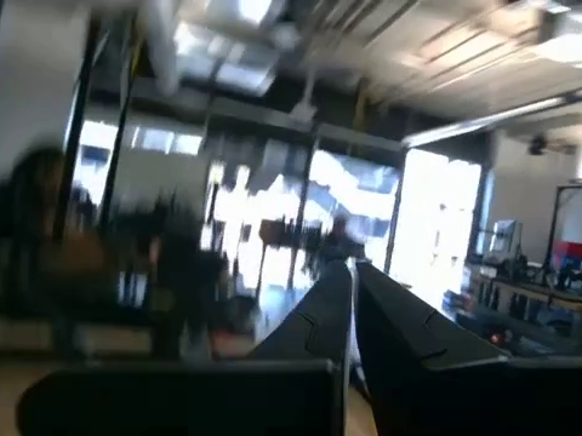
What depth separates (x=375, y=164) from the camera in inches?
149.69

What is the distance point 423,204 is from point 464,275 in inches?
31.70

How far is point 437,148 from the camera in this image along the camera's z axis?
12.922 ft

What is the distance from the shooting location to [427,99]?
3.873m

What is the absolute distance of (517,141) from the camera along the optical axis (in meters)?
3.881

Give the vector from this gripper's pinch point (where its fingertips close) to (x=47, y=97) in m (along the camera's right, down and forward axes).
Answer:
(-1.495, -0.754, 2.392)

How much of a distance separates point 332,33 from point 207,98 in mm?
1132

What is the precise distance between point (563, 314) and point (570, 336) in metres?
0.173

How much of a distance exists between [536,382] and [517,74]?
3.918m

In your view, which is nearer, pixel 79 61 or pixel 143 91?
pixel 79 61

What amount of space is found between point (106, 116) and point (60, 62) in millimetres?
405

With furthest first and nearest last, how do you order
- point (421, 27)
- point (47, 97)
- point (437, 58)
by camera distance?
point (437, 58)
point (421, 27)
point (47, 97)

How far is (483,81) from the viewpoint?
11.212 feet

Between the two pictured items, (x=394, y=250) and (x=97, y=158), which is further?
(x=394, y=250)

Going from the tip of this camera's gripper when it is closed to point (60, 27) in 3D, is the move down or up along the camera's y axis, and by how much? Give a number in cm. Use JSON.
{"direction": "up", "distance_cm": 120.8}

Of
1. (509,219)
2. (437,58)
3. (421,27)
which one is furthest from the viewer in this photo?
(509,219)

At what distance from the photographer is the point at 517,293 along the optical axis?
3410mm

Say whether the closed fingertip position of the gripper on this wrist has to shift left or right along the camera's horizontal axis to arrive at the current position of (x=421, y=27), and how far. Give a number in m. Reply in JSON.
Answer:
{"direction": "right", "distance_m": 0.973}

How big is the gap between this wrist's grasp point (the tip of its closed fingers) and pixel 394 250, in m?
3.788

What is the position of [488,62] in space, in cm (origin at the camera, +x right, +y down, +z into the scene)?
(162.8, -128.7, 312.8)

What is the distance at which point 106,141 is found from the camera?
2779 mm

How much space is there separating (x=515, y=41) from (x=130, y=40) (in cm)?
285.9

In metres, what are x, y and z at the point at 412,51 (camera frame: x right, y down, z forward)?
(1.018, -1.390, 3.212)

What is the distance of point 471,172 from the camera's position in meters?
3.927

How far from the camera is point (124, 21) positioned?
282.8 centimetres

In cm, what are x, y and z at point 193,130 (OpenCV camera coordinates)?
(-77.4, -70.4, 322.3)

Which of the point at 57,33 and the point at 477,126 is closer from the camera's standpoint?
the point at 57,33
